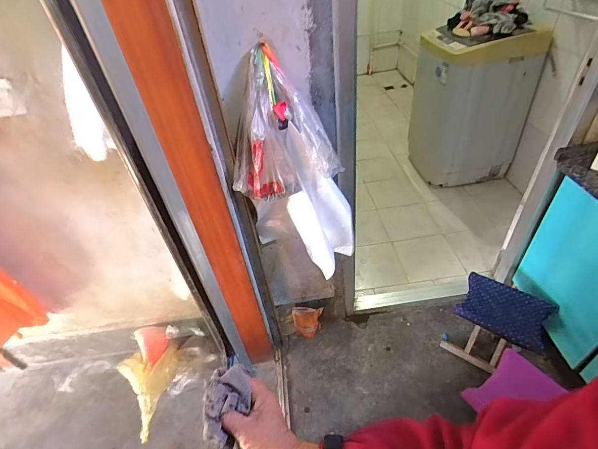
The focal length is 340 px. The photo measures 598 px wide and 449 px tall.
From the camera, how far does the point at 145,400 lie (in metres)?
1.074

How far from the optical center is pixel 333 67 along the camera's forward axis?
0.842 m

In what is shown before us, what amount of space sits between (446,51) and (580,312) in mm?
1280

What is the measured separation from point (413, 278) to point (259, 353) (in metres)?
0.787

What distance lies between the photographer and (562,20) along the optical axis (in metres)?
1.559

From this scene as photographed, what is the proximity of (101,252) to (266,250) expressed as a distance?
1.769ft

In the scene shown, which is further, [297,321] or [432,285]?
[432,285]

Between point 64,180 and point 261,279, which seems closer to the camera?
point 64,180

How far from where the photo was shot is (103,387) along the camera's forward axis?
140.4 centimetres

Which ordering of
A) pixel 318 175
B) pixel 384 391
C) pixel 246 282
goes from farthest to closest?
pixel 384 391
pixel 246 282
pixel 318 175

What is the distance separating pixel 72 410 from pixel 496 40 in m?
2.401

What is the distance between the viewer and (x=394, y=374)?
130.9cm

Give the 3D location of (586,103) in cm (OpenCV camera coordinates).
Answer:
(83.7, -35.1, 100.2)

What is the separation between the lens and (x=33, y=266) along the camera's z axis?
3.624 feet

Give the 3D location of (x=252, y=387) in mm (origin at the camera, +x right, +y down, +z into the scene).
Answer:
(-60, 212, 448)

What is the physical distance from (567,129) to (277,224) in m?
0.937

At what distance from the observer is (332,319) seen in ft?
4.949

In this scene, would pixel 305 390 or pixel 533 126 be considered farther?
pixel 533 126

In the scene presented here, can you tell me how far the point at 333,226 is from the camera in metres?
0.995

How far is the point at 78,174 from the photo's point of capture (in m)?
0.946

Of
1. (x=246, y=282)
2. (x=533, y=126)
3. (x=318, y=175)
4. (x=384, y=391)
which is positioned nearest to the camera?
(x=318, y=175)

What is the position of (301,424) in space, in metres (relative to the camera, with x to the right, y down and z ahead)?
(0.010, 0.708, 1.219)

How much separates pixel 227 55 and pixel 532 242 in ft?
4.066
